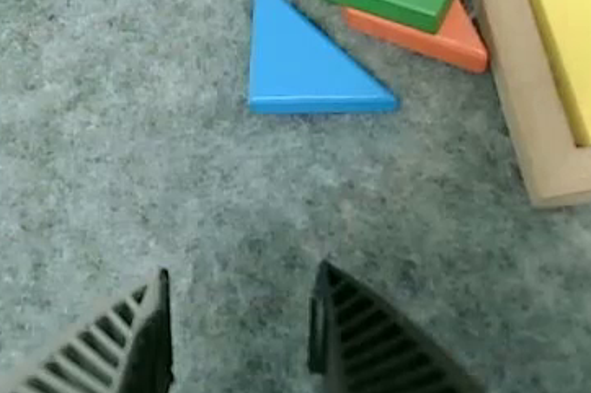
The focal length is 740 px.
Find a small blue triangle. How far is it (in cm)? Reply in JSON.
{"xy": [302, 72], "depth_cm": 16.1}
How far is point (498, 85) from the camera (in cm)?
15.6
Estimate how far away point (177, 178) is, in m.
0.160
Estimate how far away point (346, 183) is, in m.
0.156
